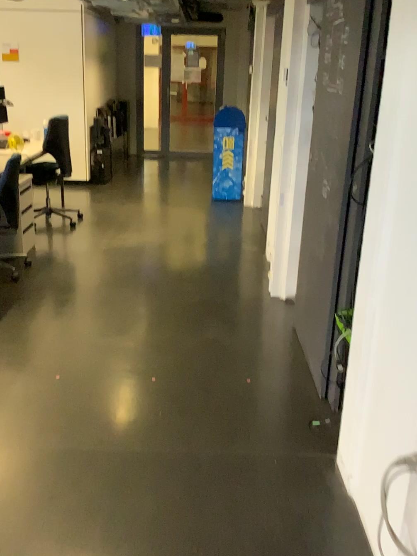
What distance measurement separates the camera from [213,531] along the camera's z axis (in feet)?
7.54

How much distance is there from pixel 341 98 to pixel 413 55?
1.01 m

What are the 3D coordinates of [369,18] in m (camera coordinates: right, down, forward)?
(0.61, -0.98, 2.56)

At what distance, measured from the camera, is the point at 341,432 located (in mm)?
2652

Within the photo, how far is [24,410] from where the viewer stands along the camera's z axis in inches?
121

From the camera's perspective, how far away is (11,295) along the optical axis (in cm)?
461

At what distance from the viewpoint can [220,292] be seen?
4828 mm

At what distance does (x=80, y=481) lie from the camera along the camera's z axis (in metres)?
2.54

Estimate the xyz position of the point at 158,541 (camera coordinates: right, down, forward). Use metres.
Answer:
(-0.17, 0.90, 2.24)

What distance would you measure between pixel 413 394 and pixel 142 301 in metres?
2.87

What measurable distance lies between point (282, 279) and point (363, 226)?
211 cm

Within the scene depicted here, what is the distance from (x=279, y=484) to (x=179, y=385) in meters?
0.95

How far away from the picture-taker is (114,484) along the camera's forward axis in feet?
8.32

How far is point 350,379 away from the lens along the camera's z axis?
2.59m

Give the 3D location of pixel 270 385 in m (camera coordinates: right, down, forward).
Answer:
(0.32, 0.56, 3.44)

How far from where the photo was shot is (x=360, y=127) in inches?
108
